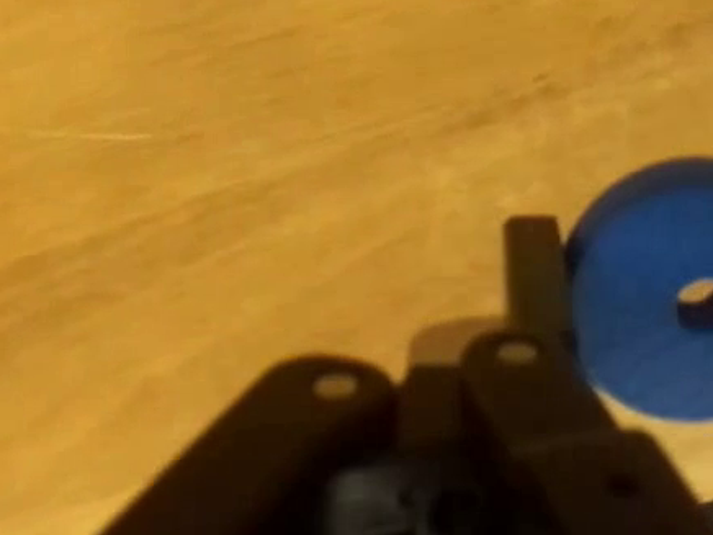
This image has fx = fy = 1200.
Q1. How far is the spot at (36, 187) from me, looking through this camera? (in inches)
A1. 11.8 inches from the camera.

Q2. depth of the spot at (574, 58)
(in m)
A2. About 0.271 metres from the camera.

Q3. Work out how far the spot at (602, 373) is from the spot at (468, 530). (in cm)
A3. roughly 4.8 centimetres

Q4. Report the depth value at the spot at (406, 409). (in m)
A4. Roughly 0.124 metres.

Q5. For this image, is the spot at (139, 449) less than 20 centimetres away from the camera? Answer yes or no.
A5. No.

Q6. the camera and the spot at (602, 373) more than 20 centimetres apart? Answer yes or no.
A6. No.

